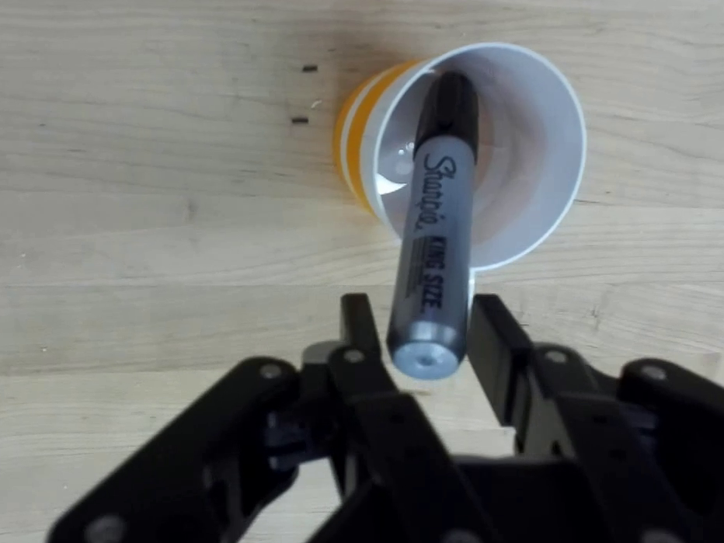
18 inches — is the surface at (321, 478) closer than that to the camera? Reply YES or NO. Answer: YES.
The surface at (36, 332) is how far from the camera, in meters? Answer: Around 0.244 meters.
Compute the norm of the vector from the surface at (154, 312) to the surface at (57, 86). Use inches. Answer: Around 4.0 inches.
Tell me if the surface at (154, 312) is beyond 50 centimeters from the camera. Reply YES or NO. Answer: NO.
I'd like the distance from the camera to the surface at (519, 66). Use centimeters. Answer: Around 18.8 centimeters.
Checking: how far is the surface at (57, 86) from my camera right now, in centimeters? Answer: Around 22.0 centimeters.
